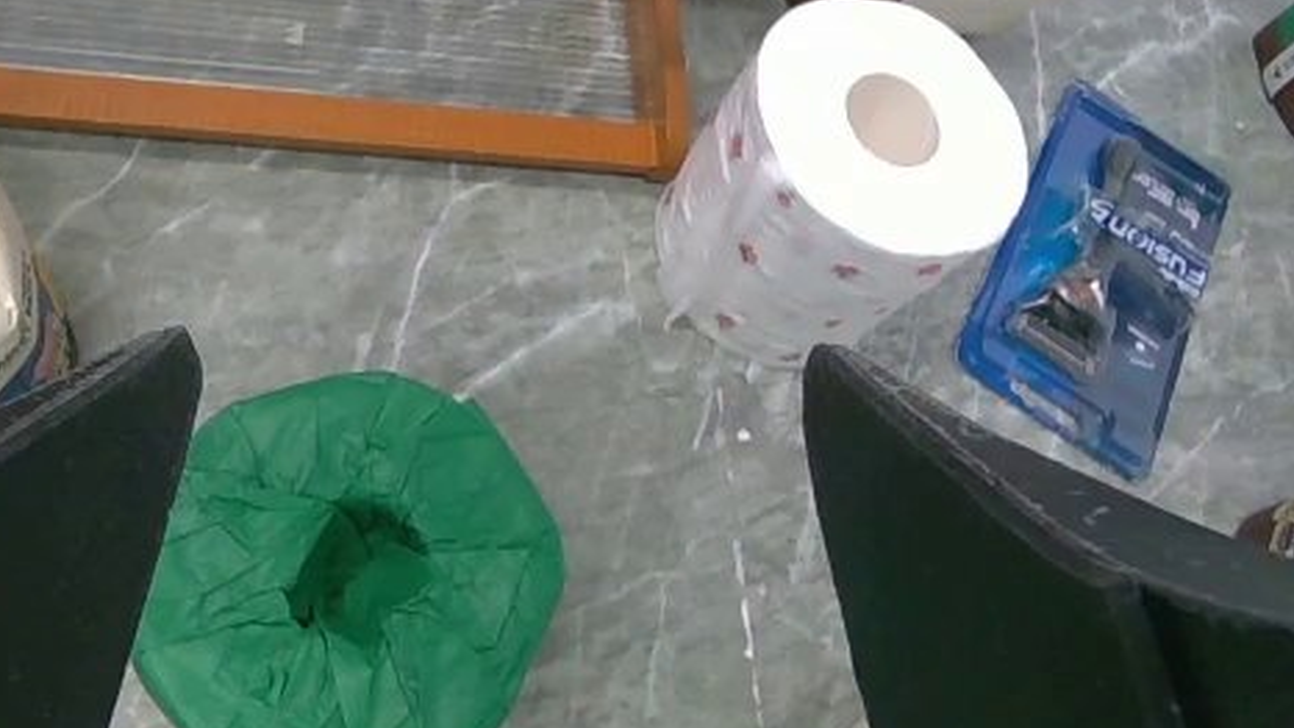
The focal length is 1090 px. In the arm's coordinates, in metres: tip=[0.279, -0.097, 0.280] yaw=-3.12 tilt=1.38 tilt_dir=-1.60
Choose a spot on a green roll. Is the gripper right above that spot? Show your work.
Green roll: pixel (359, 582)
Spot straight below the gripper: (359, 579)
Gap right in the image ~ 0.000 m
Gap up in the image ~ -0.001 m
Image right, in the arm's axes = (cos(yaw), sin(yaw)) = (cos(-3.12), sin(-3.12)) = (-1.000, -0.022)
Image up, in the arm's axes = (-sin(yaw), cos(yaw)) = (0.022, -1.000)
Move = gap right * image right + gap up * image up = 0.000 * (-1.000, -0.022) + (-0.001) * (0.022, -1.000) = (0.000, 0.001) m
Goal = tip + move = (0.279, -0.097) + (0.000, 0.001) = (0.279, -0.096) m
Distance to move = sqrt(0.000**2 + 0.001**2) = 0.001 m
Lined up (within 0.02 m)? 0.001 < 0.02, so yes
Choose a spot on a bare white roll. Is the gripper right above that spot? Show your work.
Bare white roll: pixel (859, 165)
Spot straight below the gripper: (359, 579)
Gap right in the image ~ 0.156 m
Gap up in the image ~ 0.145 m
Image right, in the arm's axes = (cos(yaw), sin(yaw)) = (cos(-3.12), sin(-3.12)) = (-1.000, -0.022)
Image up, in the arm's axes = (-sin(yaw), cos(yaw)) = (0.022, -1.000)
Move = gap right * image right + gap up * image up = 0.156 * (-1.000, -0.022) + 0.145 * (0.022, -1.000) = (-0.153, -0.148) m
Goal = tip + move = (0.279, -0.097) + (-0.153, -0.148) = (0.126, -0.245) m
Distance to move = sqrt((-0.153)**2 + (-0.148)**2) = 0.213 m
Lined up (within 0.02 m)? 0.213 >= 0.02, so no
